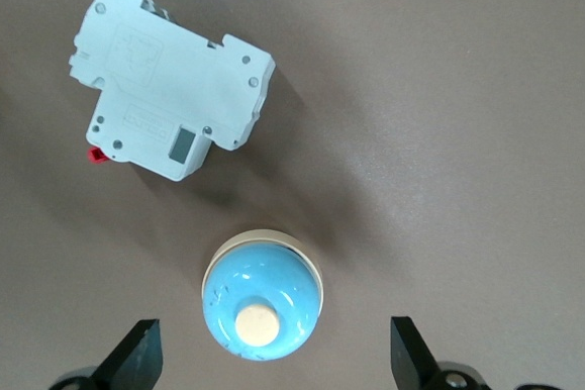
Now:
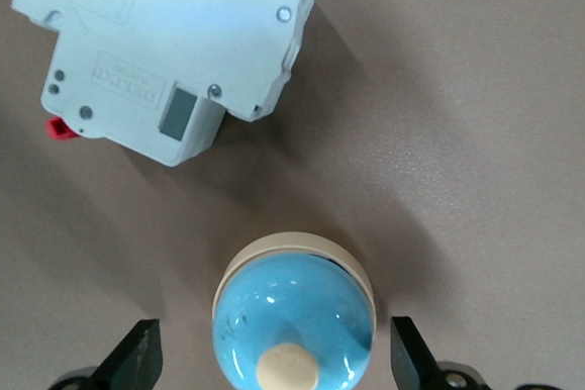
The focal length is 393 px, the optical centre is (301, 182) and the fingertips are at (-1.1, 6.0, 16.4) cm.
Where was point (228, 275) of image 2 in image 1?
[215, 260]
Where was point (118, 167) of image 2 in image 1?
[131, 182]
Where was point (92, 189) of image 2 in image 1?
[111, 199]
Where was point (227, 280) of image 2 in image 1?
[214, 263]
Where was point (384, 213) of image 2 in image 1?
[330, 210]
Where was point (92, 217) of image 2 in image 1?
[109, 221]
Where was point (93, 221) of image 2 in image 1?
[110, 224]
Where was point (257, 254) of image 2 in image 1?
[236, 244]
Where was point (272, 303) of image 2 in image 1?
[246, 278]
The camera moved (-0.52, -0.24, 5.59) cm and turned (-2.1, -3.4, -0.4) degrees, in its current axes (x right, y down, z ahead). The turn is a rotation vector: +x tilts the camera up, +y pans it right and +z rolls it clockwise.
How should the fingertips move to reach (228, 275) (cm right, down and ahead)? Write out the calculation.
Match in image 1: (215, 260)
Lens distortion: small
With the camera's turn undone = (215, 260) rotated by (2.1, 3.4, 0.4) degrees = (239, 244)
Parallax in y = 244 − 275 = -31 px
Pixels from centre = 244 − 182 = 62 px
Depth = (focal length × move down − pixels from centre × move ahead) ÷ parallax = (393 × (-0.24) − 62 × 5.59) ÷ (-31) = (-94.32 − 346.58) ÷ (-31) = -440.9 ÷ (-31) = 14.2 cm
Right of the camera = (x − centre x) × depth ÷ focal length = (228 − 301) × 14.2 ÷ 393 = -2.6 cm
Down from the camera = (y − centre y) × depth ÷ focal length = (275 − 182) × 14.2 ÷ 393 = 3.4 cm
Offset = (right, down, depth) − fingertips = (-2.6, 3.4, 14.2) − (-1.1, 6.0, 16.4) = (-1.5, -2.6, -2.2) cm
Between the fingers? no
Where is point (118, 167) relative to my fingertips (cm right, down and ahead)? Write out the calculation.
Match in image 1: (131, 182)
Lens distortion: small
With the camera's turn undone = (131, 182) rotated by (2.1, 3.4, 0.4) degrees = (158, 167)
Parallax in x = 158 − 118 = 40 px
Pixels from centre = 158 − 301 = -143 px
Depth = (focal length × move right − pixels from centre × move ahead) ÷ parallax = (393 × (-0.52) − (-143) × 5.59) ÷ 40 = (-204.36 − (-799.37)) ÷ 40 = 595.01 ÷ 40 = 14.9 cm
Right of the camera = (x − centre x) × depth ÷ focal length = (118 − 301) × 14.9 ÷ 393 = -6.9 cm
Down from the camera = (y − centre y) × depth ÷ focal length = (167 − 182) × 14.9 ÷ 393 = -0.6 cm
Offset = (right, down, depth) − fingertips = (-6.9, -0.6, 14.9) − (-1.1, 6.0, 16.4) = (-5.8, -6.6, -1.5) cm
Between the fingers? no
